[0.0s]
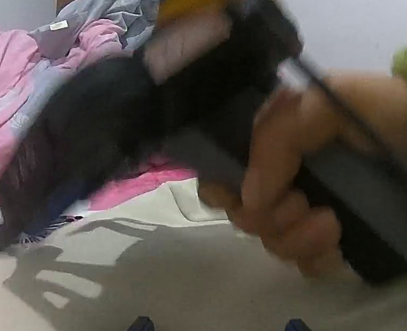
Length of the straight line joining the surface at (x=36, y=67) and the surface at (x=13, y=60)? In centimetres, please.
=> 6.8
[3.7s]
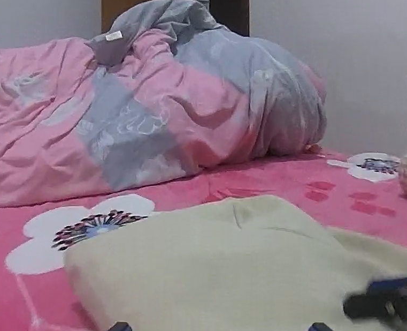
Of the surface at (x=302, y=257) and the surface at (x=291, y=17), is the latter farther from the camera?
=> Yep
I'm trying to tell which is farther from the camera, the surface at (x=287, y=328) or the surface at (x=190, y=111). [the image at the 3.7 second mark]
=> surface at (x=190, y=111)
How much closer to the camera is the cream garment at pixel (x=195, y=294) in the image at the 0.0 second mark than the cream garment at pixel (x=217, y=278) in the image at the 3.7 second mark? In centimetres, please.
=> 9.6
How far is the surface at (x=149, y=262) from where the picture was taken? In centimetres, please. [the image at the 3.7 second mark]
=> 27.3
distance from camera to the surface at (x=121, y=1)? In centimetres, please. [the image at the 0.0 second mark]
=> 86.5
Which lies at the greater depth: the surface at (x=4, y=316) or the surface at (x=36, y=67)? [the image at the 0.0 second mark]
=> surface at (x=36, y=67)
